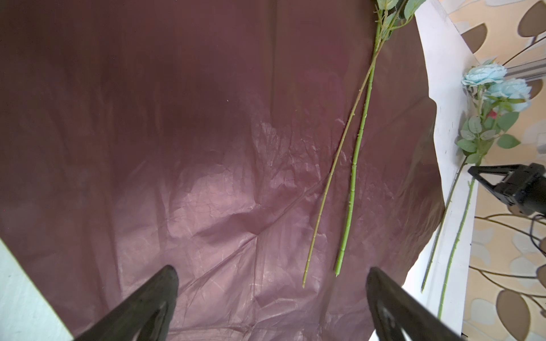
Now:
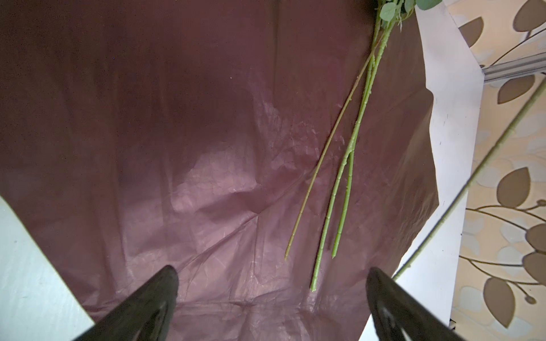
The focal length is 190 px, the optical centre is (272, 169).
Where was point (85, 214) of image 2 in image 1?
[80, 245]
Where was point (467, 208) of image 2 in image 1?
[475, 216]
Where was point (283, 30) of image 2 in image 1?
[280, 48]
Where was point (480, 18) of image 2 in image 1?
[483, 24]
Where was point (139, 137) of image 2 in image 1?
[135, 164]
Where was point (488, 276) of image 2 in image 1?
[500, 288]
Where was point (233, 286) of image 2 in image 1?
[232, 310]
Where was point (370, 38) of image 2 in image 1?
[371, 50]
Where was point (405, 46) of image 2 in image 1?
[406, 56]
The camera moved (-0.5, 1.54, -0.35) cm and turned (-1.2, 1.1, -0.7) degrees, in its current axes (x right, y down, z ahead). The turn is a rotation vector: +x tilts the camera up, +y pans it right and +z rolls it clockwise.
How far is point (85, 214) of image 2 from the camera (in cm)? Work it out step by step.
In image 1: (80, 245)
Lens distortion: small
Without the rotation = (80, 245) rotated by (1.2, -1.1, 0.7) degrees = (73, 239)
Parallax in y = 239 - 214 = 25 px
Pixels from centre = 239 - 169 = 70 px
Depth = (focal length * move down - pixels from centre * move ahead) / parallax = (190 * 1.54 - 70 * (-0.35)) / 25 = (292.6 - (-24.5)) / 25 = 317.1 / 25 = 12.7 cm
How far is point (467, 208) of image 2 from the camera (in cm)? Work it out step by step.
In image 1: (475, 216)
Lens distortion: small
Without the rotation = (475, 216) rotated by (1.2, -1.1, 0.7) degrees = (466, 213)
Parallax in y = 213 - 208 = 5 px, too small to triangulate
Depth ≈ 59.7 cm
